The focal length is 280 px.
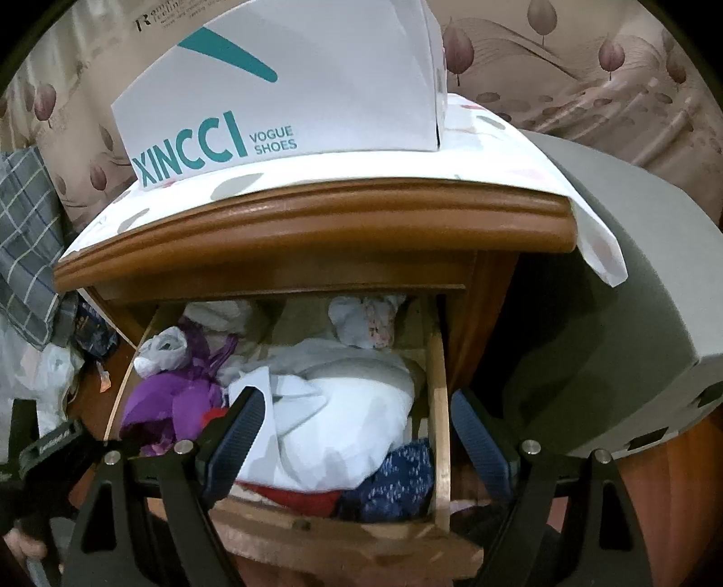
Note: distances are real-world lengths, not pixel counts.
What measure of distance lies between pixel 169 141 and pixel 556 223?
270 mm

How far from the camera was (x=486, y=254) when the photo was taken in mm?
150

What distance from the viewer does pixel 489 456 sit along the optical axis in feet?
0.24

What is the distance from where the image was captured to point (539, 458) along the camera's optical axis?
61mm

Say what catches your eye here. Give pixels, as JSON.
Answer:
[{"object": "drawer", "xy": [325, 538]}]

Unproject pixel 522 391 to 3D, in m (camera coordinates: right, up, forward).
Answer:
(0.223, -0.106, 0.315)

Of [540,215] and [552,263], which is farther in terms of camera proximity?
[552,263]

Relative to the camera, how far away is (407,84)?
98 mm

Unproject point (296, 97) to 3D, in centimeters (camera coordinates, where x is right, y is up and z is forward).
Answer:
(-3.1, 11.1, 11.0)

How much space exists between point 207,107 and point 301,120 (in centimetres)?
7.7

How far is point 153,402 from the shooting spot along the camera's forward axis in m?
0.22

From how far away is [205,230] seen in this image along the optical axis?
4.98 inches

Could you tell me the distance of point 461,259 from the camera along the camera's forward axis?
0.520ft

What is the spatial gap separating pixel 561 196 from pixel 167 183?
11.61 inches

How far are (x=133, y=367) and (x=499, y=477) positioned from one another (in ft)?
1.25

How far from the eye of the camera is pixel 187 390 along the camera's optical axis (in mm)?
244

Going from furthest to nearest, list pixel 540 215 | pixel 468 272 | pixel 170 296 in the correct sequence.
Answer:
pixel 170 296, pixel 468 272, pixel 540 215

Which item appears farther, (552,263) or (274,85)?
(552,263)
